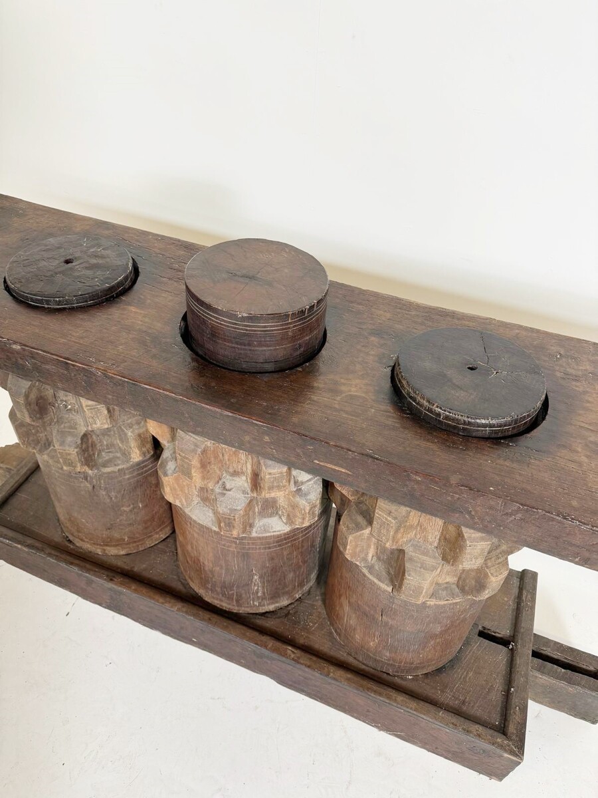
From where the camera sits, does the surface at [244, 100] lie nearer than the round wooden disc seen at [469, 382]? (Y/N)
N
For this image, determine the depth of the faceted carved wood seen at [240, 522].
120.1 cm
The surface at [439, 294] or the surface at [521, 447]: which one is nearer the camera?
the surface at [521, 447]
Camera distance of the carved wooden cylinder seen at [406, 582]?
114.6 cm
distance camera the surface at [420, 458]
99.8 cm
